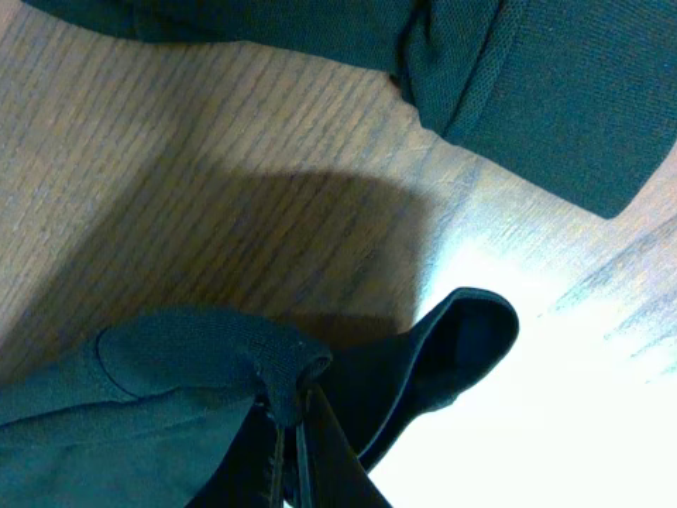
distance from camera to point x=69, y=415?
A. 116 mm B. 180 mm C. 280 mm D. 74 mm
B
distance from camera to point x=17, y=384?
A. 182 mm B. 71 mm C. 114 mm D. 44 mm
A
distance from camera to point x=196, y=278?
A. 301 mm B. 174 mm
B
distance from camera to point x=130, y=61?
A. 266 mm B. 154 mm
B
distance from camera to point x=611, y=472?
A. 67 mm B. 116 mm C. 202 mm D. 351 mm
C
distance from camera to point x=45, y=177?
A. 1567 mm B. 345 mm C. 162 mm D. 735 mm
C
